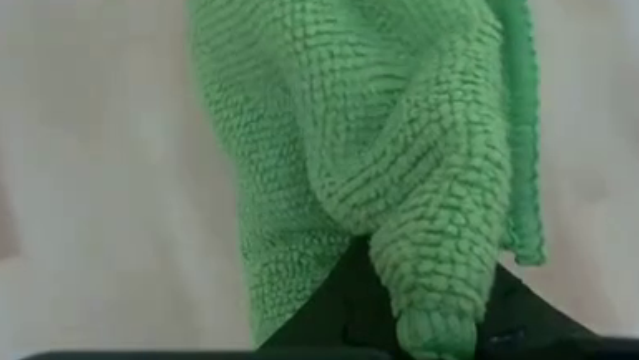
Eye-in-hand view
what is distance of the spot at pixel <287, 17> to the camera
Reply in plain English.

The depth of the spot at pixel <287, 17> is 10.7 cm.

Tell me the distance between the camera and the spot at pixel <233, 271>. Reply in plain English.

The distance from the camera to the spot at pixel <233, 271> is 17.5 cm.

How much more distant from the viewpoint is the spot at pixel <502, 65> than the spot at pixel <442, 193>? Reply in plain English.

The extra depth of the spot at pixel <502, 65> over the spot at pixel <442, 193> is 2.2 cm.

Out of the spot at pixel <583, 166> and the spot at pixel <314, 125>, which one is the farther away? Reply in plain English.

Of the spot at pixel <583, 166> and the spot at pixel <314, 125>, the camera is farther from the spot at pixel <583, 166>.

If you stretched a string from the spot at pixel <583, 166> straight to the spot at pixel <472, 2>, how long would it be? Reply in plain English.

The vector from the spot at pixel <583, 166> to the spot at pixel <472, 2> has a length of 10.4 cm.

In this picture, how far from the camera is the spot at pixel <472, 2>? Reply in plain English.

Along the camera's viewing axis, the spot at pixel <472, 2> is 10.4 cm out.

